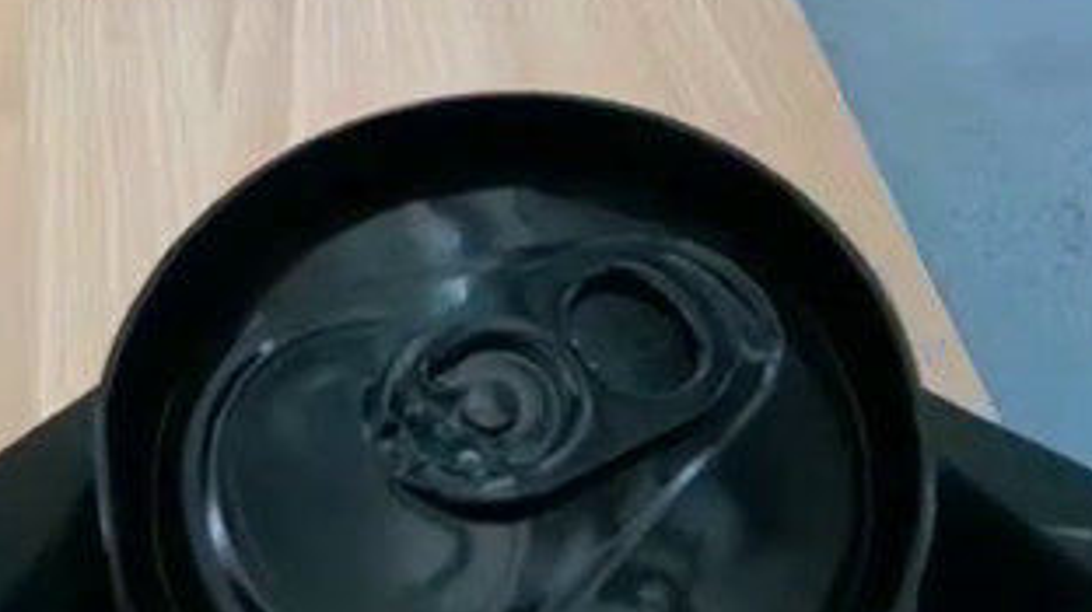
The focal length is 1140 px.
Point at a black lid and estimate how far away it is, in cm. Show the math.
Location: (491, 515)
Opposite edges: (108, 464), (877, 486)
Size in the image = √((877 − 108)² + (486 − 464)²) = 769 px
Real size ≈ 5.4 cm
Depth = focal length × real size ÷ size in the image = 1140 × 5.4 ÷ 769 = 8.0 cm
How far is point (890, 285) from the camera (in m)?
0.240
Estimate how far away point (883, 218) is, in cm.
24.8
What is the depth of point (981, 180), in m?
1.237
